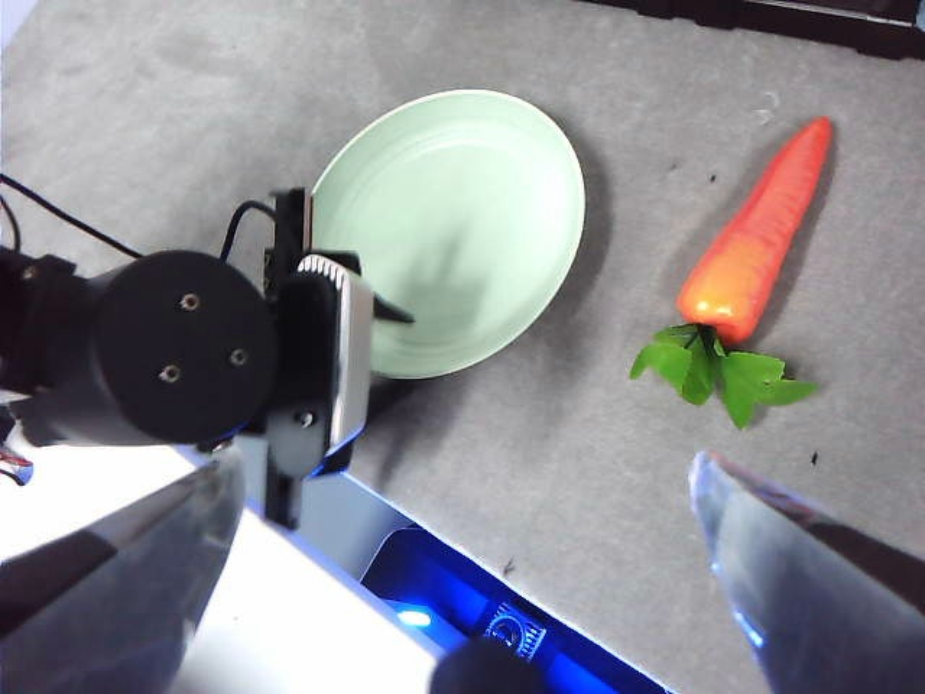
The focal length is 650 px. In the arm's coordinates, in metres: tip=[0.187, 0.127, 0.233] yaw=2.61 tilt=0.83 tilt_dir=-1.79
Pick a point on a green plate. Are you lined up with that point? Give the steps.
Green plate: pixel (454, 195)
Spot straight below the gripper: (612, 565)
Offset right in the picture: about -0.085 m
Offset up in the picture: about 0.238 m
Picture right, in the arm's axes = (cos(yaw), sin(yaw)) = (cos(2.61), sin(2.61)) = (-0.862, 0.507)
Picture up, in the arm's axes = (-sin(yaw), cos(yaw)) = (-0.507, -0.862)
Move = offset right * picture right + offset up * picture up = -0.085 * (-0.862, 0.507) + 0.238 * (-0.507, -0.862) = (-0.047, -0.248) m
Target = tip + move = (0.187, 0.127) + (-0.047, -0.248) = (0.140, -0.121) m
Length of the move = sqrt((-0.047)^2 + (-0.248)^2) = 0.252 m
Lined up (within 0.02 m)? 0.252 >= 0.02, so no
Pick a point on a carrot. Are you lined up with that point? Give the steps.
Carrot: pixel (724, 295)
Spot straight below the gripper: (612, 565)
Offset right in the picture: about 0.070 m
Offset up in the picture: about 0.120 m
Picture right, in the arm's axes = (cos(yaw), sin(yaw)) = (cos(2.61), sin(2.61)) = (-0.862, 0.507)
Picture up, in the arm's axes = (-sin(yaw), cos(yaw)) = (-0.507, -0.862)
Move = offset right * picture right + offset up * picture up = 0.070 * (-0.862, 0.507) + 0.120 * (-0.507, -0.862) = (-0.121, -0.068) m
Target = tip + move = (0.187, 0.127) + (-0.121, -0.068) = (0.066, 0.059) m
Length of the move = sqrt((-0.121)^2 + (-0.068)^2) = 0.139 m
Lined up (within 0.02 m)? 0.139 >= 0.02, so no
